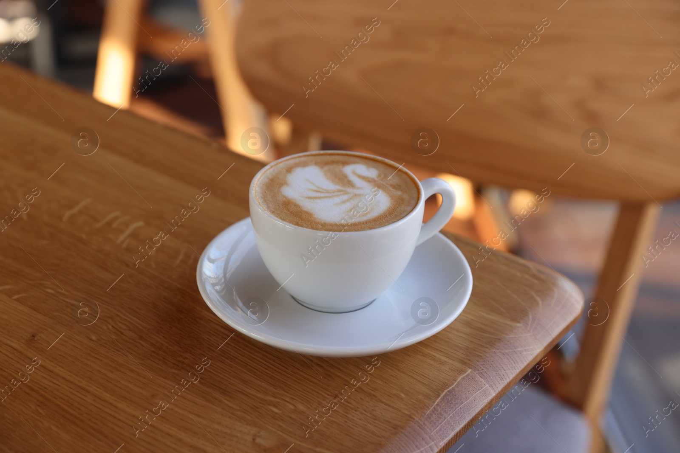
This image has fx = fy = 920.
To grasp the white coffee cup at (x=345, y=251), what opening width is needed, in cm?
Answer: approximately 10.3 centimetres
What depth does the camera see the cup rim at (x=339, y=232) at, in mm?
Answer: approximately 472 millimetres
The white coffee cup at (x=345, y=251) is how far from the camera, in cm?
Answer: approximately 47.7 centimetres
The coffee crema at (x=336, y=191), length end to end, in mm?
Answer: approximately 91 millimetres
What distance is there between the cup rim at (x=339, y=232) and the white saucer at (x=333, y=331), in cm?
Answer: approximately 5.5 centimetres
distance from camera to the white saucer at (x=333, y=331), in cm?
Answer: approximately 48.6 centimetres
